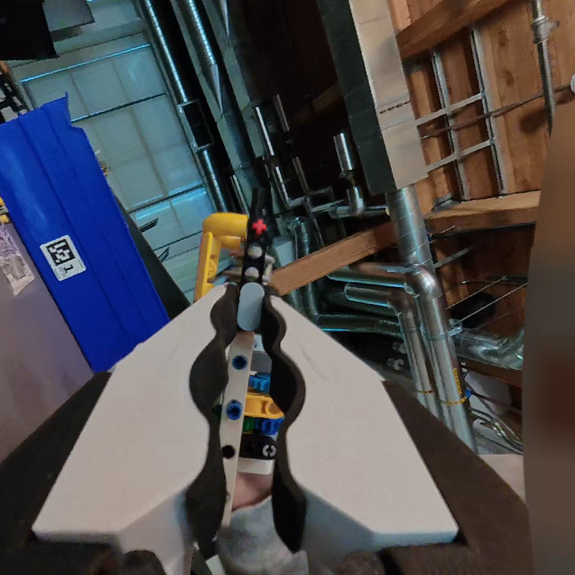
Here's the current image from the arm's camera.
Input: From where the camera sits, does the spot at pixel [36, 41] lie nearer than the spot at pixel [201, 331]?
Output: Nope.
Input: Depth of the spot at pixel [293, 169] from the viewer?
Output: 5.01m.
Input: Distance of the spot at pixel [6, 9] from the lens?
Output: 1.95m.
